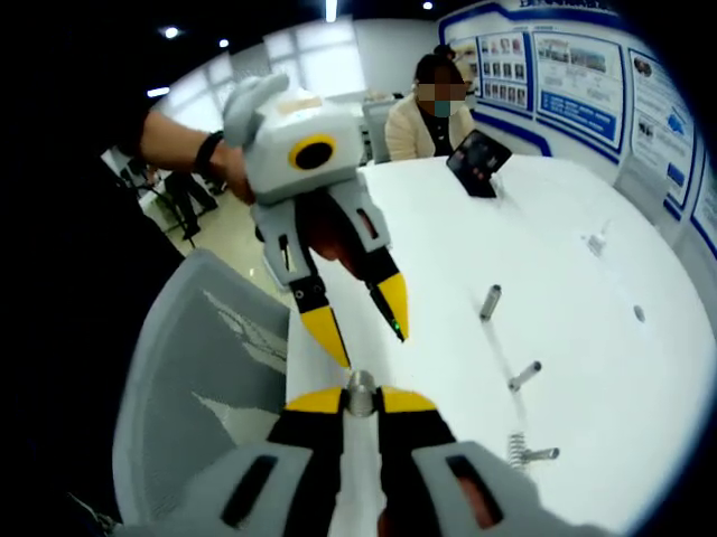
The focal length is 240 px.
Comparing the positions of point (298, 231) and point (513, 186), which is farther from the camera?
point (513, 186)

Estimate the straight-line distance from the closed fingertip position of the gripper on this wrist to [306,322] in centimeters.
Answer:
5.6

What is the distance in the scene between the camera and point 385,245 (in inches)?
6.52

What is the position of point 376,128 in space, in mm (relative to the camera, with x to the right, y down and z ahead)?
(77, -780, 1052)

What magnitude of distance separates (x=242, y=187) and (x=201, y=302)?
15.4 cm

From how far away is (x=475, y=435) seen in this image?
17.9 centimetres

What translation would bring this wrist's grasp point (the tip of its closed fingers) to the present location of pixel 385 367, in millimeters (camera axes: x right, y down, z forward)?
(23, 41, 128)

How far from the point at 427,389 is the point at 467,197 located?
1.396 ft

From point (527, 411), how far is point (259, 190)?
0.32 meters

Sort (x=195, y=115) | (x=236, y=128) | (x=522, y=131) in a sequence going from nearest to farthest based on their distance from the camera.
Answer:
1. (x=236, y=128)
2. (x=522, y=131)
3. (x=195, y=115)

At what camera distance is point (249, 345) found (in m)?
0.29

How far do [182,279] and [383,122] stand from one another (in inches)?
47.79

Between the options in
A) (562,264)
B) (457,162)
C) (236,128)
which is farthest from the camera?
(457,162)

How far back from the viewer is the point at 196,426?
0.18 metres

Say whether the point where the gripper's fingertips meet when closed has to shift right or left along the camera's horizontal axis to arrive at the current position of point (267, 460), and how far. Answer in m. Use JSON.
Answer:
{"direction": "left", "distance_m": 0.030}

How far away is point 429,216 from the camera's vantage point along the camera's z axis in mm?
440

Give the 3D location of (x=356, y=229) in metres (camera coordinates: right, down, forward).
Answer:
(-0.004, -0.033, 0.162)

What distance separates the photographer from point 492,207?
43.6 centimetres

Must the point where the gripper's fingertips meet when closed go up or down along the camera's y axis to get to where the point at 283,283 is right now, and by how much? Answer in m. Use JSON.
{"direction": "up", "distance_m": 0.058}

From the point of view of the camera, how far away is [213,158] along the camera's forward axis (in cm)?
18.1

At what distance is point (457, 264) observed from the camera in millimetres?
343

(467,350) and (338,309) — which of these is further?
(338,309)

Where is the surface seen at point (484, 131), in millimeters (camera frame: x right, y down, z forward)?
(1860, -2220, 2722)

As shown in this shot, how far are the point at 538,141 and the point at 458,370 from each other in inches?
115.07

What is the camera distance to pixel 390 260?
164 millimetres

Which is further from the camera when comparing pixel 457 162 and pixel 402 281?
pixel 457 162

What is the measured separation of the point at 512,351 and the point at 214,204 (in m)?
3.67
